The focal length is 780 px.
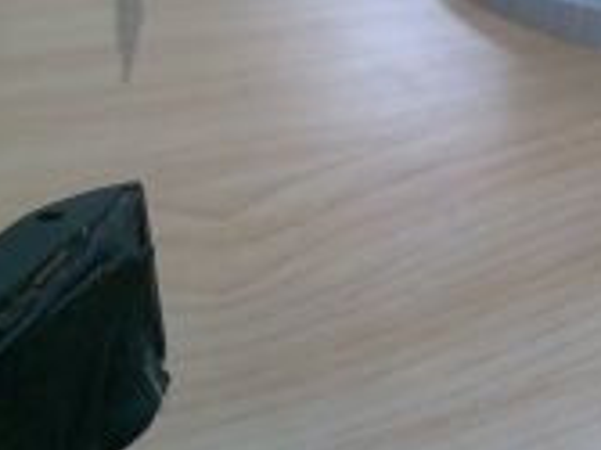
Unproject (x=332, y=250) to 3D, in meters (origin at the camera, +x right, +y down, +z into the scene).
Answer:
(0.009, 0.006, 0.203)

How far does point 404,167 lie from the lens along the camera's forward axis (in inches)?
8.69

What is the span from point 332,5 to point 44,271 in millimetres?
222

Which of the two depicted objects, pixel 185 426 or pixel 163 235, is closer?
pixel 185 426

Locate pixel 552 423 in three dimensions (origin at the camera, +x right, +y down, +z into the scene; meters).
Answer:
(0.054, 0.043, 0.163)

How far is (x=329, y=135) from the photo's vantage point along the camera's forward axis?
233 mm

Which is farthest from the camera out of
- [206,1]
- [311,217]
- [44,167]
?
[206,1]

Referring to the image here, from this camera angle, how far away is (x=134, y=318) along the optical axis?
88mm

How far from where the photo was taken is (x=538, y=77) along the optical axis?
0.799 ft

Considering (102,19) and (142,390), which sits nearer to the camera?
(142,390)

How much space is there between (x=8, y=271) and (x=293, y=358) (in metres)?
0.112

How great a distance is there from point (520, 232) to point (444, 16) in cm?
10.4

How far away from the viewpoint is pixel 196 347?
0.614 ft

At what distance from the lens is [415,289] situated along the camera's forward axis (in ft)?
0.626

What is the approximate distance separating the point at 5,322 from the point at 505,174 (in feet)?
0.549

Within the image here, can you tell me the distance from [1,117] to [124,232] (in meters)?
0.179

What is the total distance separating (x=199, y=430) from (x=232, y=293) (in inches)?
1.41

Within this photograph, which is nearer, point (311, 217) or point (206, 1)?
point (311, 217)

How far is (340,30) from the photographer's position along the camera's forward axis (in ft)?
0.882

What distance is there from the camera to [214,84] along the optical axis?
0.253m

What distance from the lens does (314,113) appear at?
9.46 inches

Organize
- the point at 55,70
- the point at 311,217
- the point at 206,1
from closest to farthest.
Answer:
1. the point at 311,217
2. the point at 55,70
3. the point at 206,1

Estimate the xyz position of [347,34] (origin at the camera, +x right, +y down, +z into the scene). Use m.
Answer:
(0.017, -0.065, 0.268)
